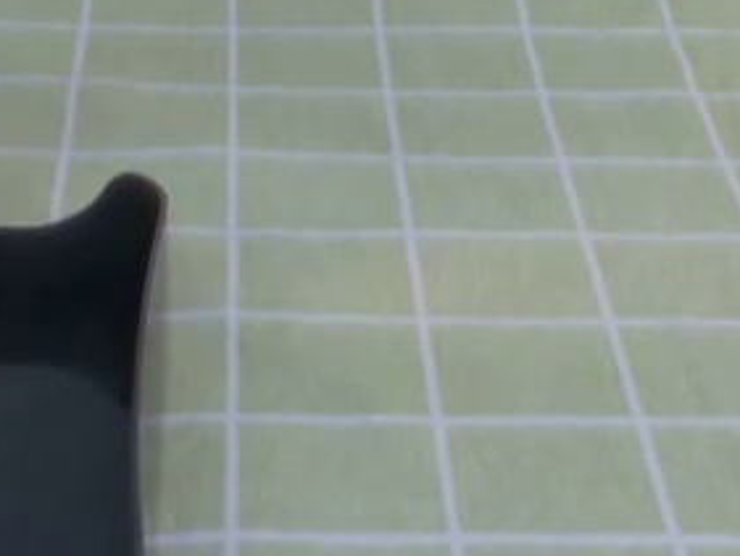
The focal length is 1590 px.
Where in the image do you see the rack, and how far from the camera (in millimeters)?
(48, 436), 352 millimeters

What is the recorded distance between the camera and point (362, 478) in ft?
1.15

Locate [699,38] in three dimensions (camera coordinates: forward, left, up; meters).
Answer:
(0.518, -0.103, 0.074)

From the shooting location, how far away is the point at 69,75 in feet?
1.55

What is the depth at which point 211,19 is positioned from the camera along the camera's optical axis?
50.3 centimetres

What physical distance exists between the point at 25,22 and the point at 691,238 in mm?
210

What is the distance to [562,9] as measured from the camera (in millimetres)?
525

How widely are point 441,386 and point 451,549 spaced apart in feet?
0.17

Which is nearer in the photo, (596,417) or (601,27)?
(596,417)

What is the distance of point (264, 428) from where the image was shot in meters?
0.36

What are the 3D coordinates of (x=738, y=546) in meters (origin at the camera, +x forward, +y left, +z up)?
(0.345, -0.080, -0.058)

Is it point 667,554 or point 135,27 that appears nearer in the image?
point 667,554

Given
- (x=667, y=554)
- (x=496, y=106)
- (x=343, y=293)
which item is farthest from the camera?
(x=496, y=106)

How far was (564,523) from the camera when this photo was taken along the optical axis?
34.6cm

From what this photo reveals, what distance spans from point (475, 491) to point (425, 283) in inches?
2.92

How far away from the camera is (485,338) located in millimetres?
394

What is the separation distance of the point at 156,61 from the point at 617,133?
137 mm

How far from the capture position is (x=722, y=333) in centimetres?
40.3
